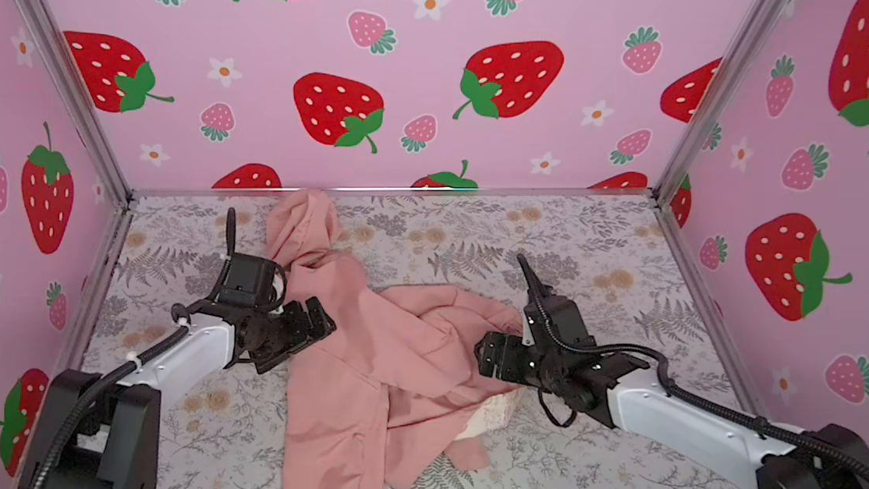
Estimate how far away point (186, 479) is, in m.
0.862
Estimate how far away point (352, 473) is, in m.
0.846
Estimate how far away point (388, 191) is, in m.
1.260
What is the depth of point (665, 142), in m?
1.181
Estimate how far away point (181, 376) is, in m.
0.571
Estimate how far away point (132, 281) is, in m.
1.094
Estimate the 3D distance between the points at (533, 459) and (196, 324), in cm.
56.3
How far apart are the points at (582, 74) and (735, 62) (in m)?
0.255
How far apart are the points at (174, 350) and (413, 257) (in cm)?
63.9
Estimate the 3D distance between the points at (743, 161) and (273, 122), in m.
0.879
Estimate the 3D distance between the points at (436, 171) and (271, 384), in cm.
57.9
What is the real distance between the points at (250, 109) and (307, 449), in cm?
64.7
